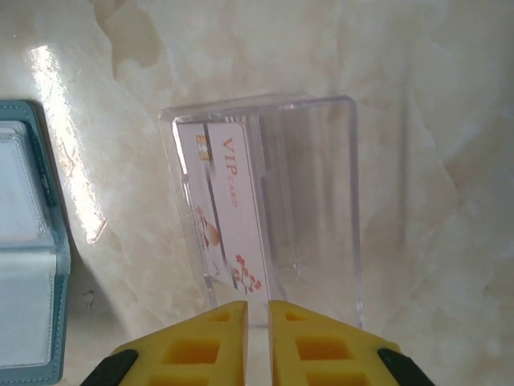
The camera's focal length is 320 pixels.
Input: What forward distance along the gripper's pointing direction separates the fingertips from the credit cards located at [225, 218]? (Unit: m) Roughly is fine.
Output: about 0.06 m
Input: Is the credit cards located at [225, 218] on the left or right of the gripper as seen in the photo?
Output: left
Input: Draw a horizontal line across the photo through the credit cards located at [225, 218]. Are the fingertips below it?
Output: yes
